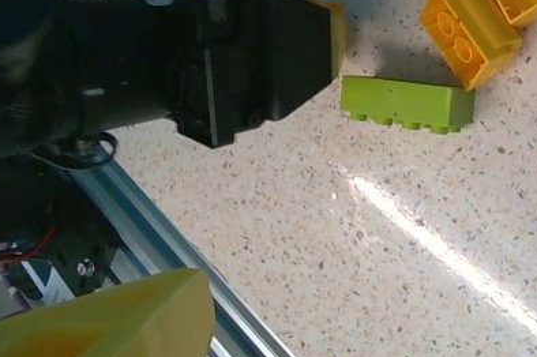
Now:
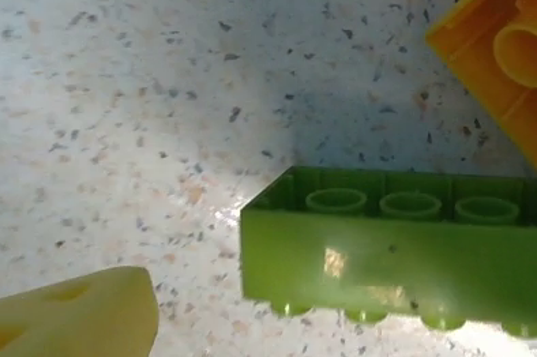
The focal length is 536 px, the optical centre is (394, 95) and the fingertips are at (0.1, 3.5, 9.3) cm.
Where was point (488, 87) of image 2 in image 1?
[437, 38]
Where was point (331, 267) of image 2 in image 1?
[371, 98]
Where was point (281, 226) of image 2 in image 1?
[355, 81]
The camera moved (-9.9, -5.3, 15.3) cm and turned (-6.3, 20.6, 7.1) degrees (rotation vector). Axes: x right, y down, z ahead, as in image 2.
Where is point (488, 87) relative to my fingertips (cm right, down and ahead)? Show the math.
Same point in image 1: (437, 38)
Lens distortion: small
With the camera's turn undone = (437, 38) rotated by (6.3, -20.6, -7.1) degrees = (228, -19)
Disparity in x = 228 - 488 = -260 px
Pixels from centre = 228 - 394 = -166 px
Depth = (focal length * move right - pixels from centre * move ahead) / disparity = (536 * (-9.9) - (-166) * 15.3) / (-260) = (-5306.4 - (-2539.8)) / (-260) = -2766.6 / (-260) = 10.6 cm
Right of the camera = (x - centre x) * depth / focal length = (488 - 394) * 10.6 / 536 = 1.9 cm
Down from the camera = (y - centre y) * depth / focal length = (87 - 95) * 10.6 / 536 = -0.2 cm
From the fingertips = (right, down, depth) - fingertips = (1.9, -0.2, 10.6) - (0.1, 3.5, 9.3) = (1.8, -3.7, 1.3) cm
Would the fingertips close on that exact spot? no
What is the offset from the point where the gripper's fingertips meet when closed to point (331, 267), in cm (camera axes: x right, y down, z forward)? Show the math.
Same point in image 1: (371, 98)
Lens distortion: small
With the camera's turn undone = (371, 98) rotated by (6.3, -20.6, -7.1) degrees = (162, 52)
Disparity in y = 52 - 267 = -215 px
Pixels from centre = 52 - 95 = -43 px
Depth = (focal length * move down - pixels from centre * move ahead) / disparity = (536 * (-5.3) - (-43) * 15.3) / (-215) = (-2840.8 - (-657.9)) / (-215) = -2182.9 / (-215) = 10.2 cm
Right of the camera = (x - centre x) * depth / focal length = (331 - 394) * 10.2 / 536 = -1.2 cm
Down from the camera = (y - centre y) * depth / focal length = (267 - 95) * 10.2 / 536 = 3.3 cm
From the fingertips = (right, down, depth) - fingertips = (-1.2, 3.3, 10.2) - (0.1, 3.5, 9.3) = (-1.3, -0.2, 0.9) cm
Would the fingertips close on that exact spot? maybe
